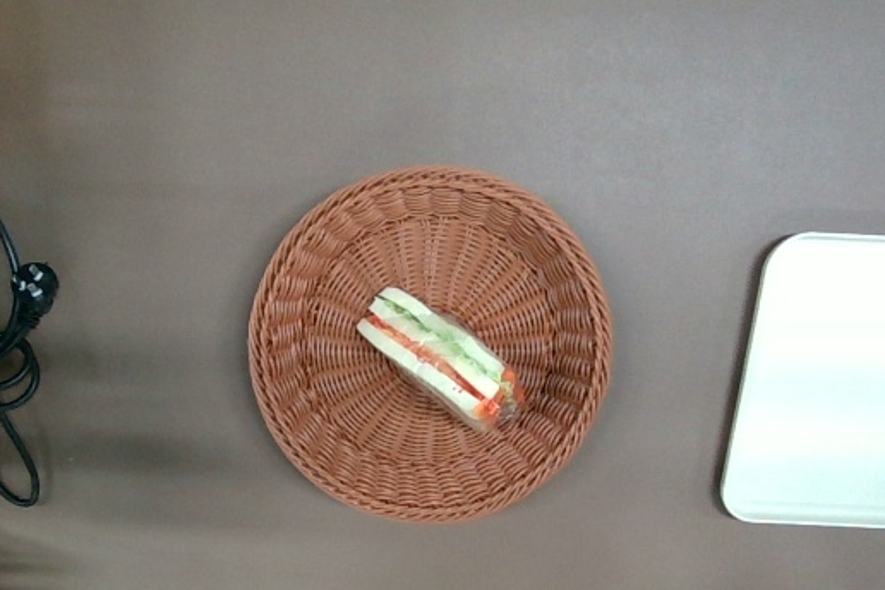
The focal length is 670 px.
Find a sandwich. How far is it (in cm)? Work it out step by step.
Location: (427, 345)
Opposite edges: (422, 382), (465, 329)
Span in pixels = √((465 − 422)² + (382 − 329)²) = 68 px
Real span ≈ 5.1 cm
Depth = focal length × real span ÷ span in pixels = 670 × 5.1 ÷ 68 = 50.2 cm
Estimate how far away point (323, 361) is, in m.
0.584
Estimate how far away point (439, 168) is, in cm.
50.2
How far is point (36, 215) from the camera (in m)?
0.567
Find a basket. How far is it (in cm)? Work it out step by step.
Location: (457, 237)
Opposite edges: (249, 344), (609, 344)
Span in pixels = 609 − 249 = 360 px
Real span ≈ 28.9 cm
Depth = focal length × real span ÷ span in pixels = 670 × 28.9 ÷ 360 = 53.8 cm
